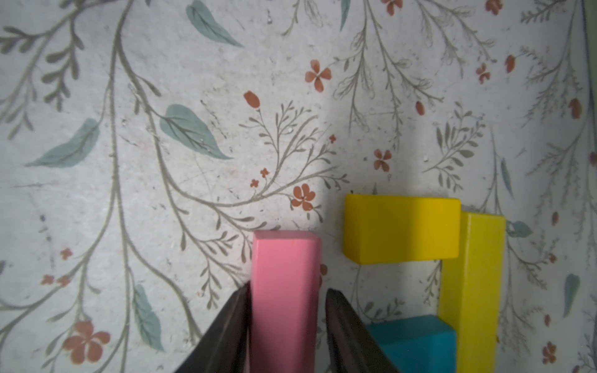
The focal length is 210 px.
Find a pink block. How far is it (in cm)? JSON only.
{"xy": [284, 258], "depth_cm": 8.3}
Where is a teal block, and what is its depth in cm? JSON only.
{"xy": [416, 342], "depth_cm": 10.6}
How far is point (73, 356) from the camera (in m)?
0.081
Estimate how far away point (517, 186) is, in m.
0.143
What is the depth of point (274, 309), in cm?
8.3
